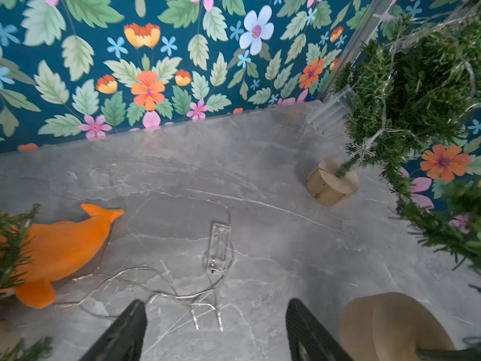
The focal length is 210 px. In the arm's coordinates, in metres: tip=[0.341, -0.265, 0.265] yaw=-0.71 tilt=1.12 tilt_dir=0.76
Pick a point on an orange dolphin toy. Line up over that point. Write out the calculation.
Orange dolphin toy: at (59, 248)
Spot straight below the gripper: (185, 343)
Error right in the image ≈ -0.179 m
Error up in the image ≈ 0.094 m
Image right, in the arm's axes = (cos(yaw), sin(yaw)) = (cos(-0.71), sin(-0.71)) = (0.758, -0.652)
Image up, in the arm's axes = (-sin(yaw), cos(yaw)) = (0.652, 0.758)
Move = error right · image right + error up · image up = -0.179 · (0.758, -0.652) + 0.094 · (0.652, 0.758) = (-0.074, 0.188) m
Goal = tip + move = (0.341, -0.265) + (-0.074, 0.188) = (0.267, -0.077) m
Length of the move = √((-0.074)² + 0.188²) = 0.202 m
Lined up before moving (within 0.02 m)? 0.202 ≥ 0.02, so no
